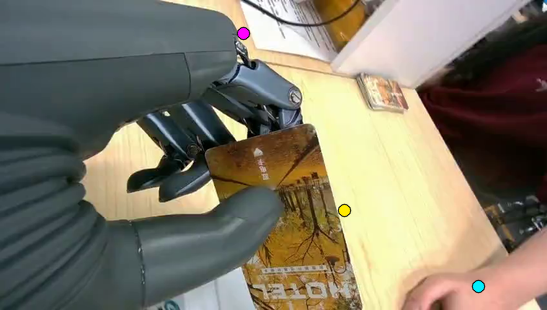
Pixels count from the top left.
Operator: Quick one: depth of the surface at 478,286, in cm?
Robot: 26
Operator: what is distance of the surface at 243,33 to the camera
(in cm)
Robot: 31
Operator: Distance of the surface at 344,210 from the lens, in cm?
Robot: 26
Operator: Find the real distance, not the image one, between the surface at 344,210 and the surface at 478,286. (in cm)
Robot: 14
